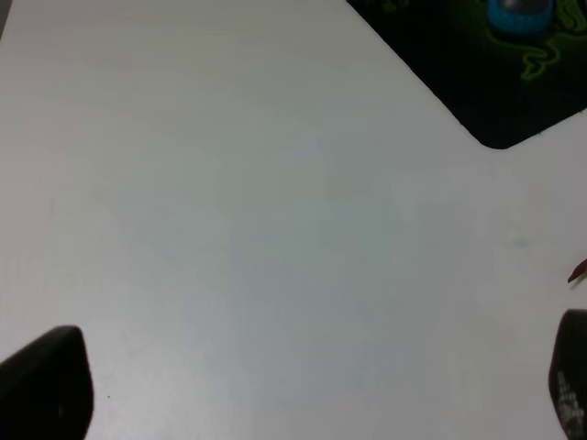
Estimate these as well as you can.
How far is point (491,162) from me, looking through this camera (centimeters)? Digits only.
43.5

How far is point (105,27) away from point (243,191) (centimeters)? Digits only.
24.5

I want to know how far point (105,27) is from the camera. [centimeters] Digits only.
54.7

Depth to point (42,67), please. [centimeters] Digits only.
52.0

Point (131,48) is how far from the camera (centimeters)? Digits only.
52.8

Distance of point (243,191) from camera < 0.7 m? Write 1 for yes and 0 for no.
1

